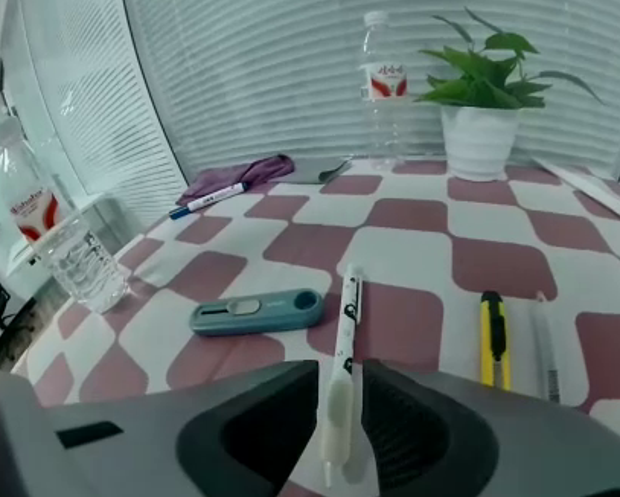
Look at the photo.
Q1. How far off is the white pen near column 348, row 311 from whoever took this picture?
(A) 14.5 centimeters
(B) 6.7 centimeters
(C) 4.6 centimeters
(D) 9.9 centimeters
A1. (A) 14.5 centimeters

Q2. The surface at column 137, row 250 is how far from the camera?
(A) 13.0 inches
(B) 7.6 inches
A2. (A) 13.0 inches

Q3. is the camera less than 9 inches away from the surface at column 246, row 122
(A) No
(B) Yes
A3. (A) No

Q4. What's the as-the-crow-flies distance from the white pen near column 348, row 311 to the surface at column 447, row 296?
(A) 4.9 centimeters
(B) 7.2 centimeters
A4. (B) 7.2 centimeters

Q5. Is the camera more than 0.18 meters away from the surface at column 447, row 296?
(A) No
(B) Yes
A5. (A) No

